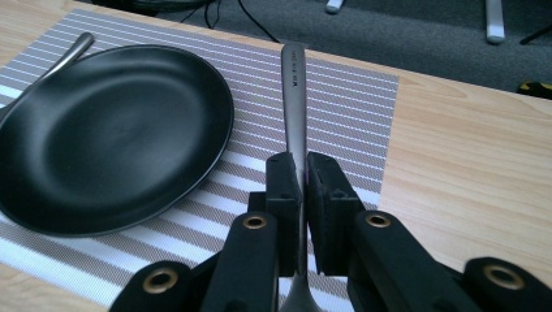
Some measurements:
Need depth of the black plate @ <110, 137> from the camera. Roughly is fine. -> Roughly 268 mm.
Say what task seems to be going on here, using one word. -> Table-setting
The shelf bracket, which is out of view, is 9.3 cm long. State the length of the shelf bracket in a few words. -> 9.3 cm
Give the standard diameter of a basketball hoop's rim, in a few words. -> 18 inches (about 46 cm)
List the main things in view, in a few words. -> Plate, placemat, metal utensils, gripper, table
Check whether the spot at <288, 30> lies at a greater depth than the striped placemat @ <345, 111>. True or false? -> True
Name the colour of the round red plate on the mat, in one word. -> Black
